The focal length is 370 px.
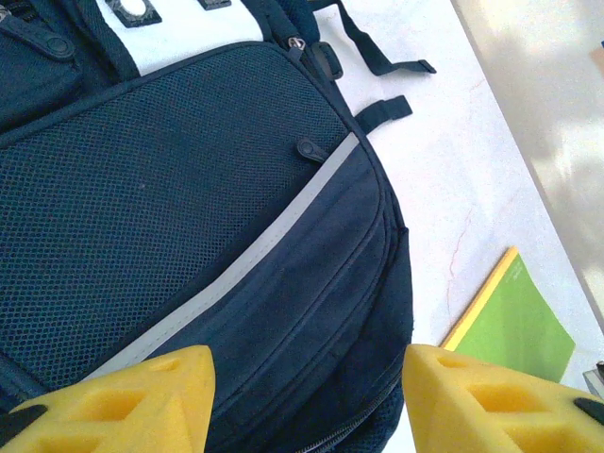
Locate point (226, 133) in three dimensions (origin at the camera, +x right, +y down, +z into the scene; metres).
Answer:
(-0.045, -0.054, 0.217)

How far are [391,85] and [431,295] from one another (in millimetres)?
239

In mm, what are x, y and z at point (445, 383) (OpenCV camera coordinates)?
(27, 30, 70)

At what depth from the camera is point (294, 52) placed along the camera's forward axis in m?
0.277

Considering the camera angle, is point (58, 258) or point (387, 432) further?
point (387, 432)

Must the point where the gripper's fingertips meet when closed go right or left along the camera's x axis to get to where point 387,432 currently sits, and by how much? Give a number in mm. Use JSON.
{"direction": "right", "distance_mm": 52}

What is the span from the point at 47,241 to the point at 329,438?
163 millimetres

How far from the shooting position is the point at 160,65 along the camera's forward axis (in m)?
0.211

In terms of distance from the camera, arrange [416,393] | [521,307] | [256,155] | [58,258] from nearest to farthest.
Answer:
[416,393] → [58,258] → [256,155] → [521,307]

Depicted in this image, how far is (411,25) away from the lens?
0.490 meters

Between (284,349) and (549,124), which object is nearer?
(284,349)

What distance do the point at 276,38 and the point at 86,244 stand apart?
206 millimetres

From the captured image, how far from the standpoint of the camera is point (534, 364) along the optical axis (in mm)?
420

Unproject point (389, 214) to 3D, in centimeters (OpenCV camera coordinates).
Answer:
(6.6, -0.9, 28.2)

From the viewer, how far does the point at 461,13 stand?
600 millimetres

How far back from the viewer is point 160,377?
7.4cm

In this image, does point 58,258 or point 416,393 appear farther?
point 58,258

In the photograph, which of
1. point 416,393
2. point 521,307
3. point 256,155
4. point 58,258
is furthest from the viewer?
point 521,307

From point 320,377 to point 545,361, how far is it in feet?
1.184

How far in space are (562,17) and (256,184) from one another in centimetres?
56.4

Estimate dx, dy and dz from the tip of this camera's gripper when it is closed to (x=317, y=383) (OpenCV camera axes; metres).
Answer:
(0.007, 0.055, 0.116)

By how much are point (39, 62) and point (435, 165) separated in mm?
377

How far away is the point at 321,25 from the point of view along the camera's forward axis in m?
0.385

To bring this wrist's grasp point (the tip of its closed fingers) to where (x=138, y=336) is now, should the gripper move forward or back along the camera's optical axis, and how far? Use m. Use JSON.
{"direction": "forward", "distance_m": 0.069}

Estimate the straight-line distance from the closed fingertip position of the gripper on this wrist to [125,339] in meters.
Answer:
0.104

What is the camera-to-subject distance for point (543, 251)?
0.508 metres

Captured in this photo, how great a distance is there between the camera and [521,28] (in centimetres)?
55.8
